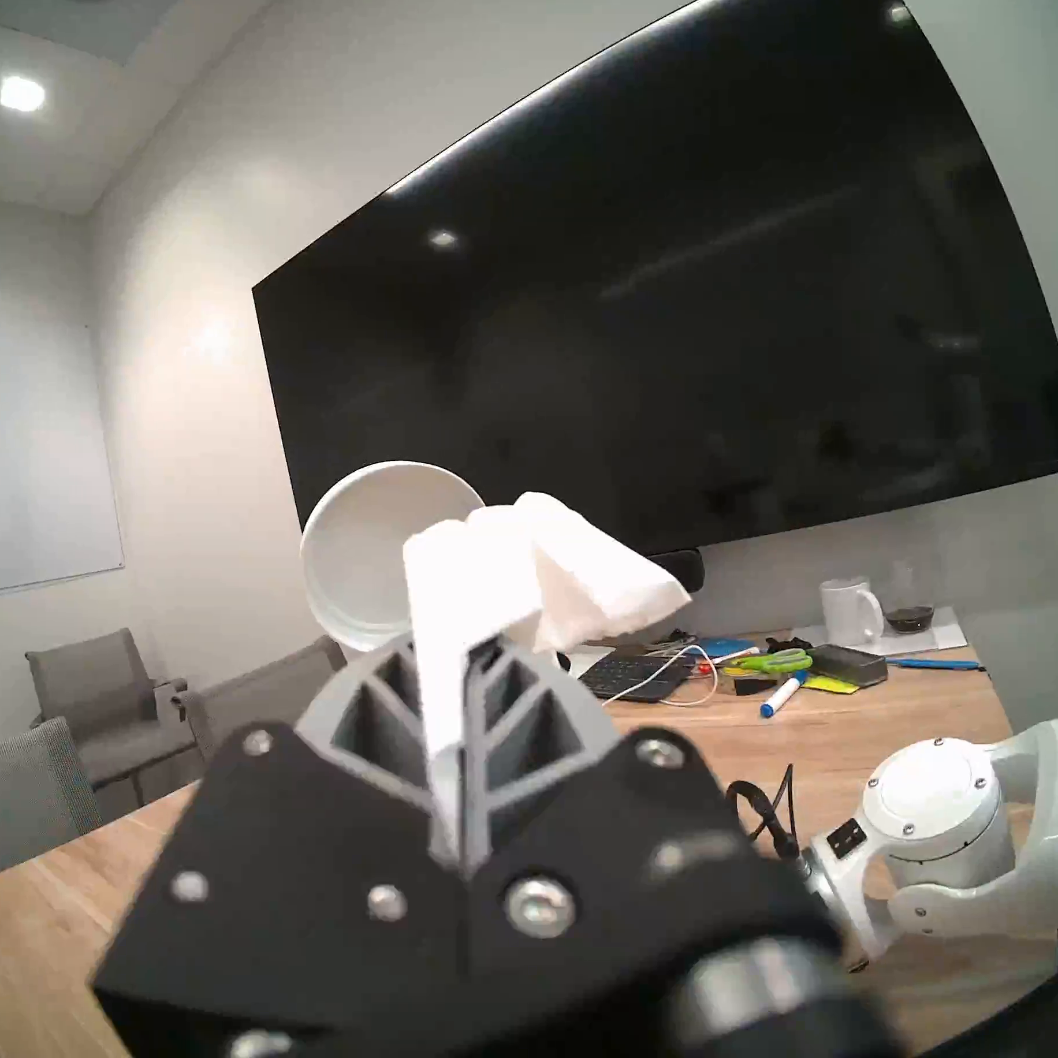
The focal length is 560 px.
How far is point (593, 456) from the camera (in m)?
1.069
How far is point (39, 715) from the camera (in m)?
1.968
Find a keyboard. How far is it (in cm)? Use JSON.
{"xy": [614, 674], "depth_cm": 97.1}
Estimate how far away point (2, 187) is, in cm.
222.2
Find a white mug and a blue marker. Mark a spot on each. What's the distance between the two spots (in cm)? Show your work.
White mug: pixel (850, 610), depth ~ 83.8 cm
Blue marker: pixel (778, 697), depth ~ 71.4 cm
Gap across the image ~ 21.4 cm
Depth gap = 83.8 - 71.4 = 12.4 cm
Straight-line distance = sqrt(gap across the image**2 + depth gap**2) = sqrt(21.4**2 + 12.4**2) = 24.7 cm
